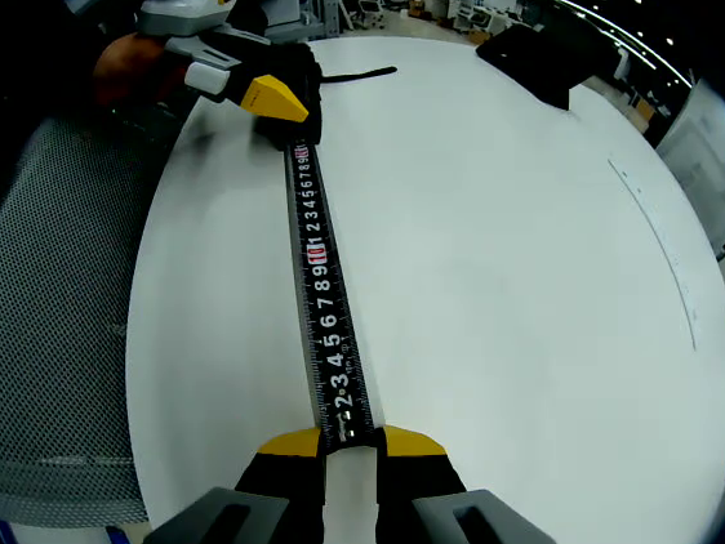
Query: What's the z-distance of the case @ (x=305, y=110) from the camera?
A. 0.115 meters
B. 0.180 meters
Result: B
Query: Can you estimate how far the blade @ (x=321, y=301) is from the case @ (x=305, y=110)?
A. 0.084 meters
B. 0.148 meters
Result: B
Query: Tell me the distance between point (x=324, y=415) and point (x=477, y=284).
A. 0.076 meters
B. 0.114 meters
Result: B
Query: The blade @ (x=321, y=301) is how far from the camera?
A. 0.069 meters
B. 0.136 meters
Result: B
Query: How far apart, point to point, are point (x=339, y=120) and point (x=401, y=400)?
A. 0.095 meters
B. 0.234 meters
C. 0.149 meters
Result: B
